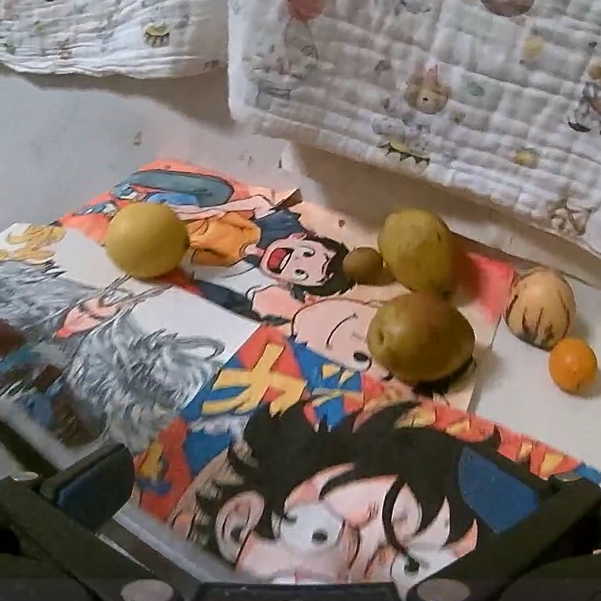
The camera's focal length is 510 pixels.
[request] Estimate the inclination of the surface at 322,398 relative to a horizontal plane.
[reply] 0°
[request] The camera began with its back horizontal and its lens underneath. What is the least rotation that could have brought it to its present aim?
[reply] 52°
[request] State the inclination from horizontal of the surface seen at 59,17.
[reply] 90°
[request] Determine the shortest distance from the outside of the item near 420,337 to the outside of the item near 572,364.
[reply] 0.064 meters
